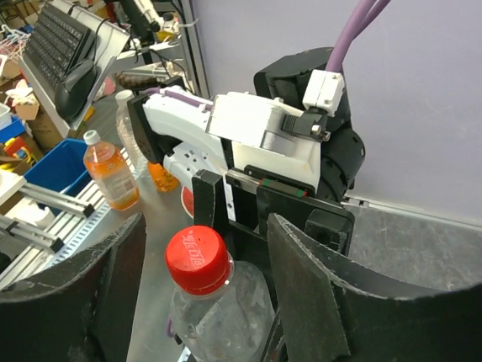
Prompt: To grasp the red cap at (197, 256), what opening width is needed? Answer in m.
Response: 0.028 m

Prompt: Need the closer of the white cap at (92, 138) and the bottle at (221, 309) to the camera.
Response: the bottle

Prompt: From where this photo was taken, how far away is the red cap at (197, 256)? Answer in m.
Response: 0.151 m

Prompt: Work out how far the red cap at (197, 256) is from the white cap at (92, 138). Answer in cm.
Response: 60.1 cm

